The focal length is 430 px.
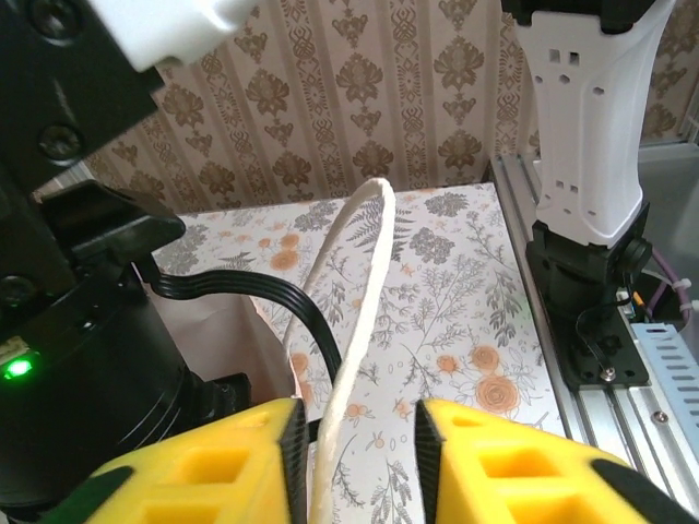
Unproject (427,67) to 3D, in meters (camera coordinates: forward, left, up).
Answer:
(0.598, -0.105, 0.276)

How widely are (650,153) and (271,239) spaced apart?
1.896ft

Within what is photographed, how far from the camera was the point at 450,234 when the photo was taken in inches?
22.81

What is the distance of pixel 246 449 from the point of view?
0.231 ft

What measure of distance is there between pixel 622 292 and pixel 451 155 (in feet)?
1.11

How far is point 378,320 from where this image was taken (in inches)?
19.47

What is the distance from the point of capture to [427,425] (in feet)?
0.27

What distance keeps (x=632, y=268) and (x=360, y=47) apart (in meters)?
0.44

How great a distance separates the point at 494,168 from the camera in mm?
671

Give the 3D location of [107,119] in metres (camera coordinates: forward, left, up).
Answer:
(0.075, 0.044, 0.025)

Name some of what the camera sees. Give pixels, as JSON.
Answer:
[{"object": "white rope handle", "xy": [372, 283]}]

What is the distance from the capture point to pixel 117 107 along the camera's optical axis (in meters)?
0.07

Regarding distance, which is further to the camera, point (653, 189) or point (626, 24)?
point (653, 189)

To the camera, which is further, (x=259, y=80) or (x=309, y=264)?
(x=259, y=80)

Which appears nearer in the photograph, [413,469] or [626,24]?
[626,24]

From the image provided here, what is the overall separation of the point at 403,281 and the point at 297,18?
1.242 ft

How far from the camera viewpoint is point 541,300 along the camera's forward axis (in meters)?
0.47

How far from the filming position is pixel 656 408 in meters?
0.37
